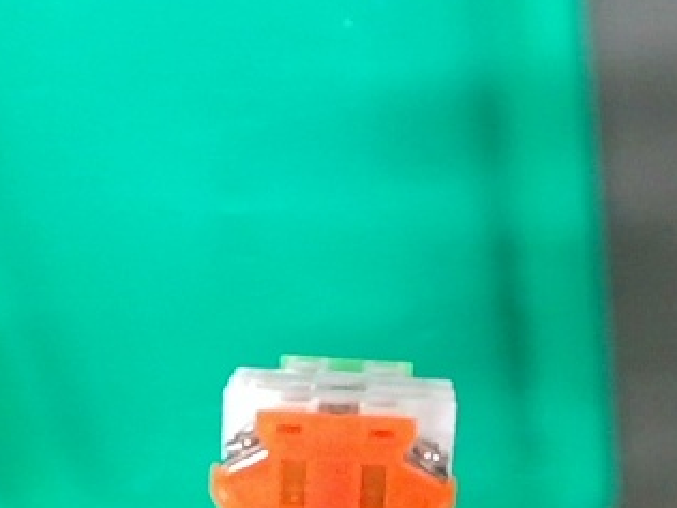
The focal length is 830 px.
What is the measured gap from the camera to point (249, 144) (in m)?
0.316

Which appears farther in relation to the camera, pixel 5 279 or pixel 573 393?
pixel 5 279

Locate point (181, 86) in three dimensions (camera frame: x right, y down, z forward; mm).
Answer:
(-57, -61, 310)

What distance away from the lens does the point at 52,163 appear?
12.75 inches

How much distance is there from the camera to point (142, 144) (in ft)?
1.045

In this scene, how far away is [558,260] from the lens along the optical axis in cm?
29.5

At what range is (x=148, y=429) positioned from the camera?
0.362m

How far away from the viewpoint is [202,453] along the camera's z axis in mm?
364

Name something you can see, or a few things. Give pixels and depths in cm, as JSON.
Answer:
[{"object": "green tray", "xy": [129, 151], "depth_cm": 32.0}]

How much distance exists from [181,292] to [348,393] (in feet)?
0.681

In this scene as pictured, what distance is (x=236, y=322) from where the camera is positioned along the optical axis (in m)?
0.341

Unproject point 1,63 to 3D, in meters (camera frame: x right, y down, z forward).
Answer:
(-0.122, -0.069, 0.312)

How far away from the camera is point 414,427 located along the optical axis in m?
0.131

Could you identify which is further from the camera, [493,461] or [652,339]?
[493,461]

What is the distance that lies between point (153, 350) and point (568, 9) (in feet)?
0.685

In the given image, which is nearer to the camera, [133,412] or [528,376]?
[528,376]

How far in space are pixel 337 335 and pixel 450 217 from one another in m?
0.068
